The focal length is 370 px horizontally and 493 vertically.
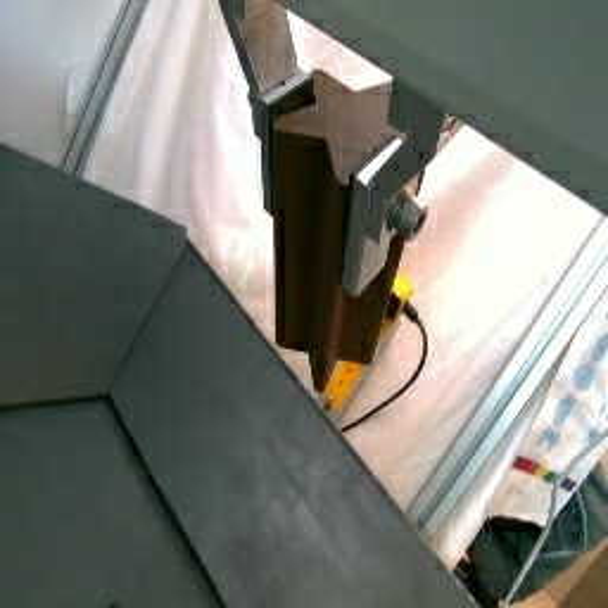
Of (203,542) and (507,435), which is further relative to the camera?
(507,435)

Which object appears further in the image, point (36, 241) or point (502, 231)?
point (502, 231)

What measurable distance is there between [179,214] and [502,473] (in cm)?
62.4

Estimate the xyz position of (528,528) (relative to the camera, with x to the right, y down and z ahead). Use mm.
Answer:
(618, 444, 982)

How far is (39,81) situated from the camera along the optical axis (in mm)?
832

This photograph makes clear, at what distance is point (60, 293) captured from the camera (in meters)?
0.434

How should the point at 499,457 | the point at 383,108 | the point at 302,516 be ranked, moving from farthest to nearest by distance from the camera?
the point at 499,457 → the point at 302,516 → the point at 383,108

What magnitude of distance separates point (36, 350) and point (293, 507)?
32.1 cm

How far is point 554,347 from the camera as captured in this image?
0.455m

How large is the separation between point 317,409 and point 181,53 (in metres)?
0.617

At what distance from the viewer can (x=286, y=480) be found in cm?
45.7

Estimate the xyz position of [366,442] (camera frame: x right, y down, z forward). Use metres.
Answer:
(0.107, 0.156, 0.565)

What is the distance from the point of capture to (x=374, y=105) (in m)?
0.138

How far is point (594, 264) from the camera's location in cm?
45.3

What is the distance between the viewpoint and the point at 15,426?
381 millimetres

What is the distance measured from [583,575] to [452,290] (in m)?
1.509

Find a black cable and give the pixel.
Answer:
(423, 347)

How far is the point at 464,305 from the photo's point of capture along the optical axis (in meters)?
0.525
